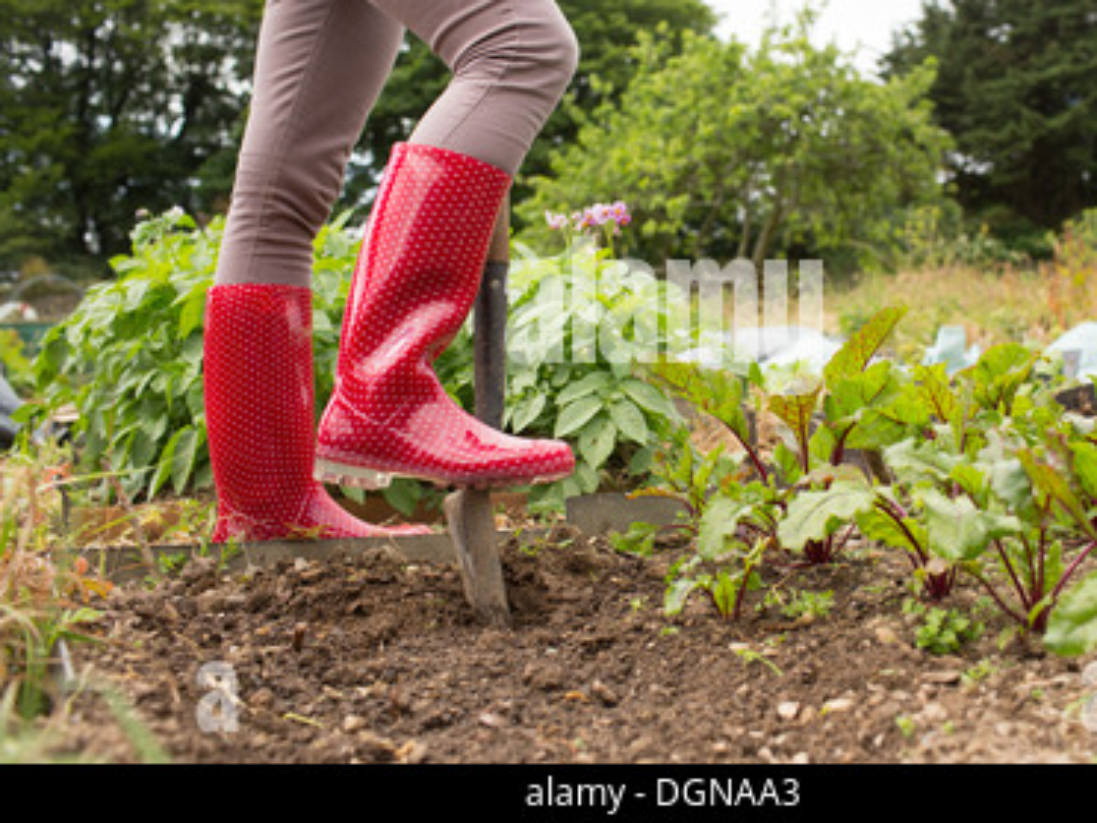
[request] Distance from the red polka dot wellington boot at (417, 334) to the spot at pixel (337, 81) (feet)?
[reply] 1.6
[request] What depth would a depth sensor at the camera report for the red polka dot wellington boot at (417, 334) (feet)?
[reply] 5.3
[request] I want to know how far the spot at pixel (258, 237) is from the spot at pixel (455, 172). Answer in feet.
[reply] 1.4
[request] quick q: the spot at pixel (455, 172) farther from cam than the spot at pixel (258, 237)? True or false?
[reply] false
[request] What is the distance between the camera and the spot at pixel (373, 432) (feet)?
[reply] 5.3
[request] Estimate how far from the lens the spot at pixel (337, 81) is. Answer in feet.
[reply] 6.3
